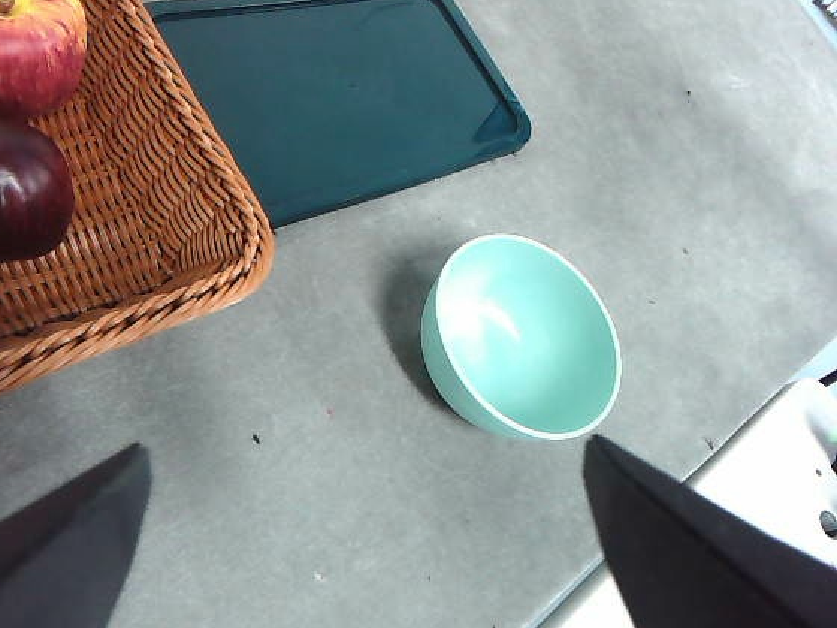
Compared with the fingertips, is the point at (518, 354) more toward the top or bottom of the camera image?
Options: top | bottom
top
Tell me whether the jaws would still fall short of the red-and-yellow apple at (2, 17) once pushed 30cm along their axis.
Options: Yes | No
No
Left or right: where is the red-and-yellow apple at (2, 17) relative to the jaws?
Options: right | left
left
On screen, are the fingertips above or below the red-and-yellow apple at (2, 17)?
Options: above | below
below
